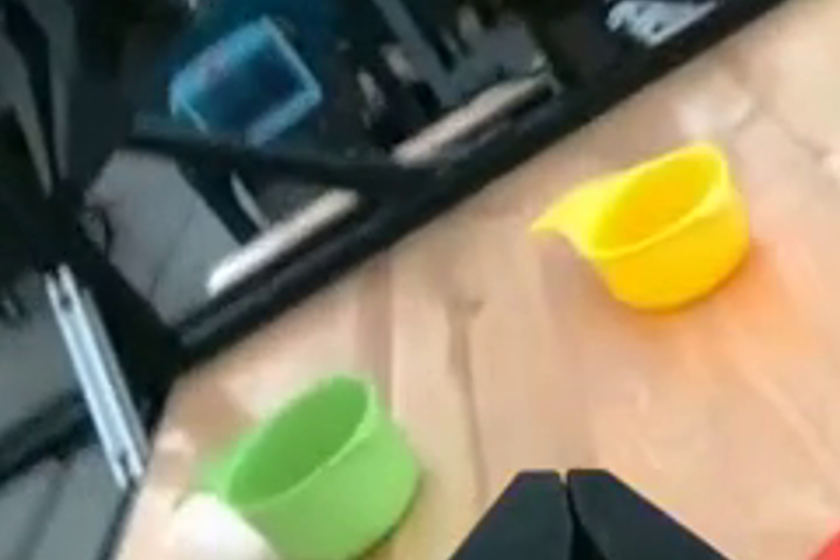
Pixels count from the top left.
If this photo were turned upside down, which would then appear higher in it: the yellow cup at (645, 222) or the green cup at (281, 474)? -> the green cup
Suppose the green cup at (281, 474) and the yellow cup at (645, 222) trade spots. Would the green cup at (281, 474) then be the one farther right in the image? -> yes
Copying the photo's arrangement of the green cup at (281, 474) and the yellow cup at (645, 222) onto a shelf, which side would the yellow cup at (645, 222) occupy, left or right? -> right
If the items were listed from top to bottom as they appear in the image, would the yellow cup at (645, 222) come after the green cup at (281, 474)? -> no
